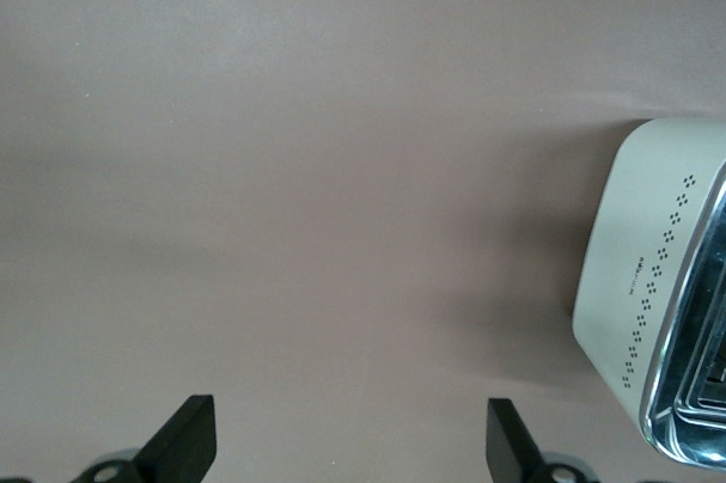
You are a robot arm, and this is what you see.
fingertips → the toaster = 10.0 inches
